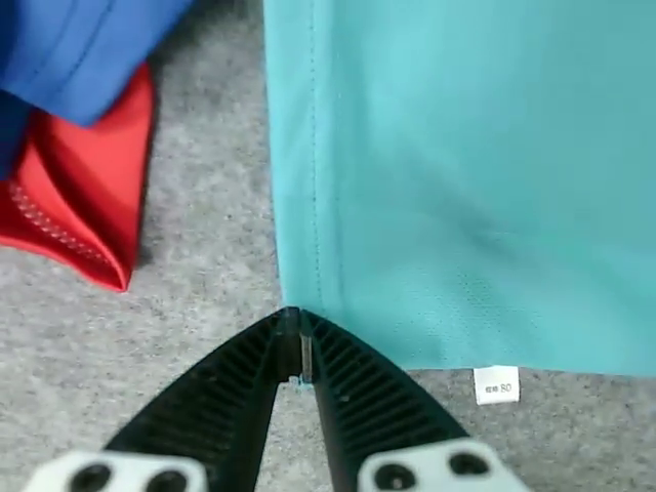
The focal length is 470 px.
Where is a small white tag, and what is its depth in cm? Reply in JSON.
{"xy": [497, 387], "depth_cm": 17.2}
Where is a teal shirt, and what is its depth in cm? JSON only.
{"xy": [461, 183], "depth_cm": 13.5}
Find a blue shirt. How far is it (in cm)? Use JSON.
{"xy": [83, 41], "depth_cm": 10.4}
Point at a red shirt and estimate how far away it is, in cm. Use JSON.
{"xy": [72, 204], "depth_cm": 13.1}
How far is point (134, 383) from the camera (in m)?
0.172
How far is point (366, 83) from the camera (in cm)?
12.5
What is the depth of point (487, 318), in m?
0.146
